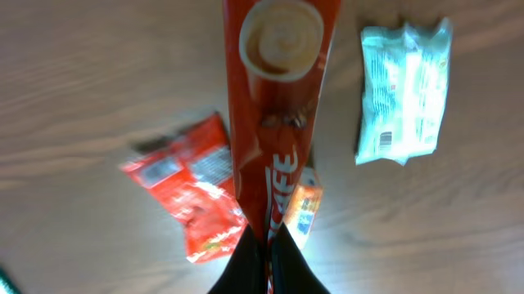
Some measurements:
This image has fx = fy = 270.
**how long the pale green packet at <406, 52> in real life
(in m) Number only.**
0.143

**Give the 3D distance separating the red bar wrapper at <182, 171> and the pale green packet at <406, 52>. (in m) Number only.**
0.238

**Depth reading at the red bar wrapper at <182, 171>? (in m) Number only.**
0.266

